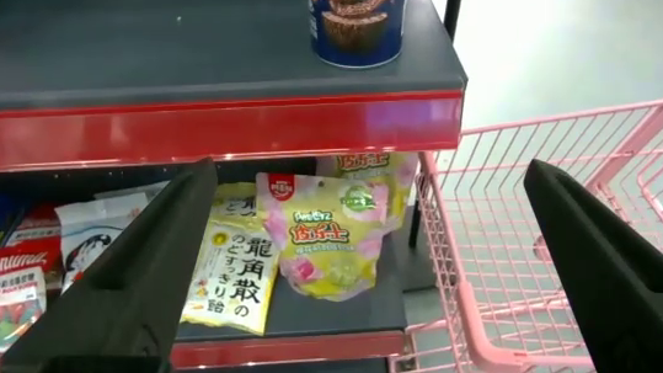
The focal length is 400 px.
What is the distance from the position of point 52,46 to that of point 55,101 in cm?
8.1

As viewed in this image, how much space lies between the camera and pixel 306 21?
318mm

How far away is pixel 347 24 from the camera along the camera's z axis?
0.246 m

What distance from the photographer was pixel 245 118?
25.9 cm

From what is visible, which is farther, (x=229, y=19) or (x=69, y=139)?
(x=229, y=19)

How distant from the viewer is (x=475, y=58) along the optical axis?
2.025 m

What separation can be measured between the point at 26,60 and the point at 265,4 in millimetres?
182

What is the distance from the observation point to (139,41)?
1.010 feet

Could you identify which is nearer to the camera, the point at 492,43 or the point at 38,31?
the point at 38,31

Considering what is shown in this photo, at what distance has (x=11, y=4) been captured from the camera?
1.214 ft

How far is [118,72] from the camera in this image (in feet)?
0.906

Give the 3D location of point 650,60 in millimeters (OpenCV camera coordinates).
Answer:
(1572, -620, 1973)

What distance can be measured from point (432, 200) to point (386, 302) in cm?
17.5

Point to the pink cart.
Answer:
(487, 339)

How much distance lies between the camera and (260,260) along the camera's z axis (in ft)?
2.047

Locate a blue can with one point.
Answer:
(358, 9)

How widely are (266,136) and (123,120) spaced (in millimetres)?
90

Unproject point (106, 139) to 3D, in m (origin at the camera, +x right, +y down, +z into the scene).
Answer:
(-0.144, -0.030, 0.263)

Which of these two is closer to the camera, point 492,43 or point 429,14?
point 429,14
